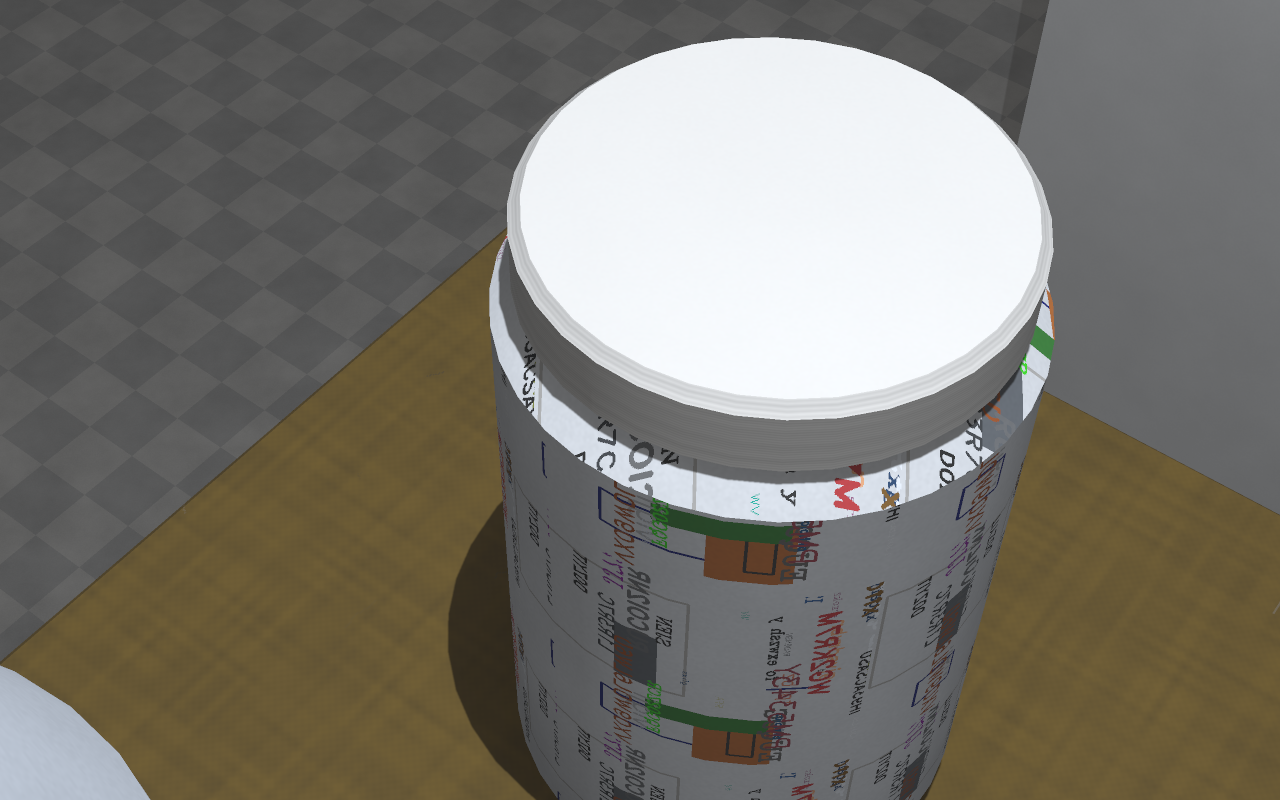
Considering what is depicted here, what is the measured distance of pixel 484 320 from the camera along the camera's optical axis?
1.448 ft

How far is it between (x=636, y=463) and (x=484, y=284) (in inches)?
7.77

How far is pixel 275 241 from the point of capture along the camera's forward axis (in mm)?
1450

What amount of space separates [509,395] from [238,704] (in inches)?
5.13

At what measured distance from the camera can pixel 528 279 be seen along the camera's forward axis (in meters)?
0.260

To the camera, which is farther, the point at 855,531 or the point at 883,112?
the point at 883,112

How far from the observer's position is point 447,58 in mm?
1600

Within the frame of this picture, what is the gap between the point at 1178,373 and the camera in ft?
2.792

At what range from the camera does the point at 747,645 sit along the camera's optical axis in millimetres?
280

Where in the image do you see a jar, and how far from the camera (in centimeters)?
(761, 419), 24.5 centimeters

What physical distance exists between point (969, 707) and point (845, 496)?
13.2 centimetres

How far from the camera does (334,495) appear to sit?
0.406 metres

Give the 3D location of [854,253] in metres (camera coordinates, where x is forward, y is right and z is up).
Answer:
(0.262, 0.031, 0.021)

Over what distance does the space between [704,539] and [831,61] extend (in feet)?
0.267

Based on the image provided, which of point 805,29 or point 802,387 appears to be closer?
point 802,387

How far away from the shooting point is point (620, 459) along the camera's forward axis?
260mm

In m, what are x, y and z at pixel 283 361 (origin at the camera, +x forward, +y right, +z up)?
(1.368, -0.266, 0.029)

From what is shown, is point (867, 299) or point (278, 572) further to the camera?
point (278, 572)
